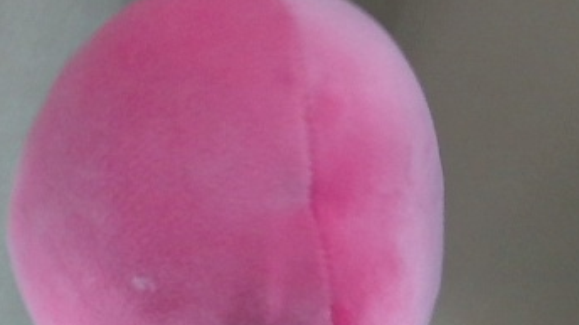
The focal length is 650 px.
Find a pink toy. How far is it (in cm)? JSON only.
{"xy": [226, 239], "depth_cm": 19.1}
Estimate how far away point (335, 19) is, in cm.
21.7
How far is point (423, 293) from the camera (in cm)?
21.4
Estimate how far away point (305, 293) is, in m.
0.19
